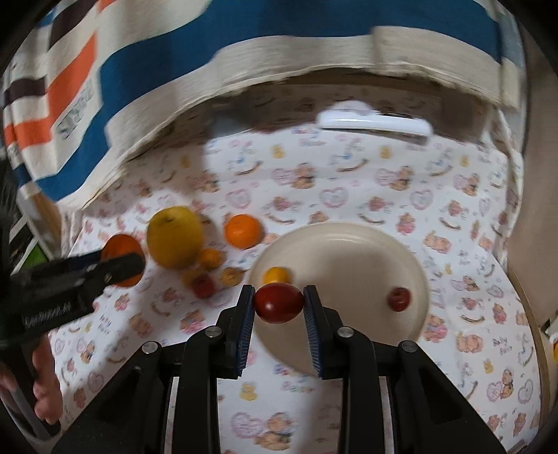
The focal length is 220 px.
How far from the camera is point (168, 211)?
0.896ft

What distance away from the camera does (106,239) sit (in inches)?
14.99

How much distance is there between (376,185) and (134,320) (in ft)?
1.205

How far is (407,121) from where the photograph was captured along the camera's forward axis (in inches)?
7.33

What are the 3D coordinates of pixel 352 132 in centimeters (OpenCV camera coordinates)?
(8.6, -12.0, 22.0)

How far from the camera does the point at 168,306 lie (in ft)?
0.775

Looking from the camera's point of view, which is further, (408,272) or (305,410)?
(408,272)

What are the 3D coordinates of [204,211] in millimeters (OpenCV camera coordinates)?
(-119, -39, 327)

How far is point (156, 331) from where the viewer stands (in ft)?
0.683

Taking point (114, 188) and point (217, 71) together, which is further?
point (114, 188)

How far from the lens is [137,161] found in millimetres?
286

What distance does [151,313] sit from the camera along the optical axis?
228mm

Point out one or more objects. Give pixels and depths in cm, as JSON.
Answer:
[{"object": "red fruit", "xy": [278, 302], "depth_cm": 11.1}]

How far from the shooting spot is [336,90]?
0.290m

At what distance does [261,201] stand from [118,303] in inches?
10.52

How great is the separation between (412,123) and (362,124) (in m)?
0.062

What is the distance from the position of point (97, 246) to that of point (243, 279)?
1.385ft

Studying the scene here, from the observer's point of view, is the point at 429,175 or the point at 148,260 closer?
the point at 429,175
